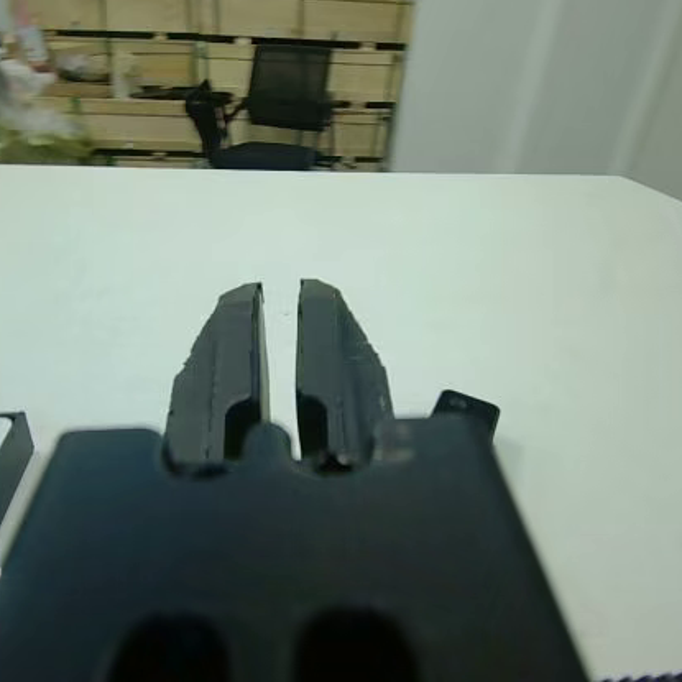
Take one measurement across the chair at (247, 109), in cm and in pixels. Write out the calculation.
Actual size ≈ 66.9 cm
Edge pixels: (188, 112), (331, 105)
Size in pixels = √((331 - 188)² + (112 - 105)²) = 143 px
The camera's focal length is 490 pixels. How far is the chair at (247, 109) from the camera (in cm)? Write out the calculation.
Depth = focal length · actual size / size in pixels = 490 · 66.9 / 143 = 229.2 cm
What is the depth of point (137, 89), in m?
2.63
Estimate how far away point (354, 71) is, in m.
2.56
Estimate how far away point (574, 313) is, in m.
0.35
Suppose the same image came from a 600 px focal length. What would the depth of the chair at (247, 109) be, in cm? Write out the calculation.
Depth = focal length · actual size / size in pixels = 600 · 66.9 / 143 = 280.7 cm
